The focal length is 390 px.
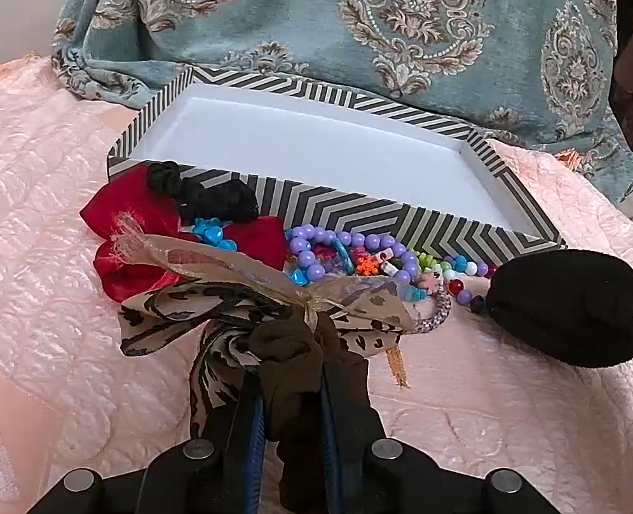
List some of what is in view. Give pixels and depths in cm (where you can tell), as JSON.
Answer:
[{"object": "sparkly bangle", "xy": [435, 314]}, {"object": "dark brown scrunchie", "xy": [295, 375], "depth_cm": 10.7}, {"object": "beige leopard-print ribbon bow", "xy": [231, 292], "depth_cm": 10.9}, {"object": "black pouch", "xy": [562, 305], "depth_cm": 17.6}, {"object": "black scrunchie", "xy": [218, 200], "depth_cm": 20.4}, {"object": "red fabric bow", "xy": [117, 209]}]

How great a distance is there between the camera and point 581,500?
0.420 feet

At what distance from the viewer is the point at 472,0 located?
430 mm

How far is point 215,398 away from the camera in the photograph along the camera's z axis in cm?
10.8

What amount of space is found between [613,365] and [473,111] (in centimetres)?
42.4

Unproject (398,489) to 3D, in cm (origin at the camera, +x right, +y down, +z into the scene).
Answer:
(1.7, 4.6, 6.7)

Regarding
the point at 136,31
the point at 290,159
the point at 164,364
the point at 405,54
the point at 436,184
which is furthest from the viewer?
the point at 405,54

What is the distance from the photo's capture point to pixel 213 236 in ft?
0.61

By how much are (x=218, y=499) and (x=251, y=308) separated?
0.06 metres

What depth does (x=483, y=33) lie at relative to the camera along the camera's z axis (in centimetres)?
44.8

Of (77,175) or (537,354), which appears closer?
(537,354)

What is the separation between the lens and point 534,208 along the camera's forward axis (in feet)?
1.00

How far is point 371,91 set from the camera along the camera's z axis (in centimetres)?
46.6

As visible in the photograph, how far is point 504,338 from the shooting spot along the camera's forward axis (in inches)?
8.33

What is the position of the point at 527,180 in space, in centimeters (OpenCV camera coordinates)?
(26.9, -10.0, 44.1)

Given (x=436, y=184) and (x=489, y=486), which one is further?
(x=436, y=184)

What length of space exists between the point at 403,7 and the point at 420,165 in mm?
249

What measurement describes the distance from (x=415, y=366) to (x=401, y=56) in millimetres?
428
